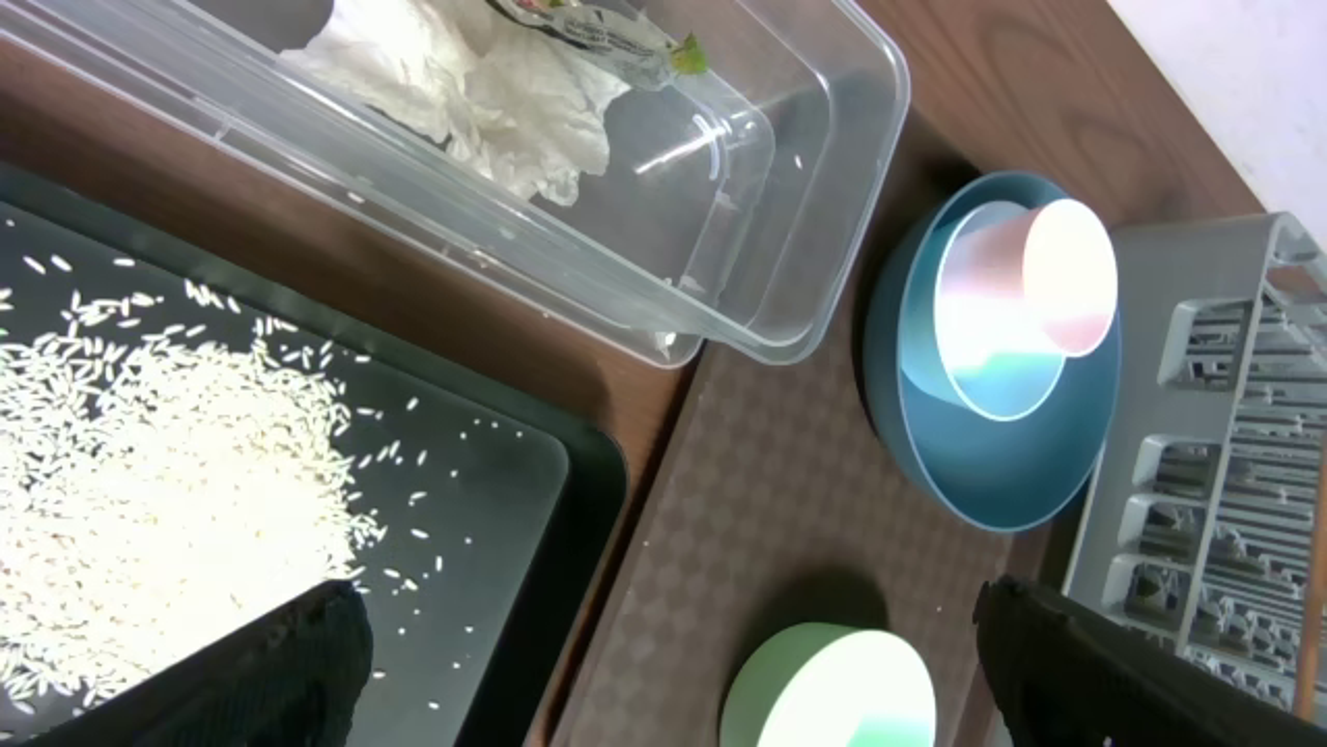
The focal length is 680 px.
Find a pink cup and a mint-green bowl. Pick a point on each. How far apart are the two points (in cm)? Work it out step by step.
Pink cup: pixel (1029, 281), depth ≈ 31.0 cm
Mint-green bowl: pixel (832, 685), depth ≈ 37.3 cm
Difference in the image plane ≈ 22.9 cm
Depth difference = 37.3 - 31.0 = 6.3 cm
Distance = √(difference in the image plane² + depth difference²) = √(22.9² + 6.3²) = 23.8 cm
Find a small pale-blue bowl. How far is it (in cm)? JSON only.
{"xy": [1002, 469], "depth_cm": 41.3}
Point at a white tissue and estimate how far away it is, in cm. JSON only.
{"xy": [467, 75], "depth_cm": 23.7}
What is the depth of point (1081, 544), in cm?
43.6
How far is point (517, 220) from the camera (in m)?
0.201
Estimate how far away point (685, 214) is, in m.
0.322
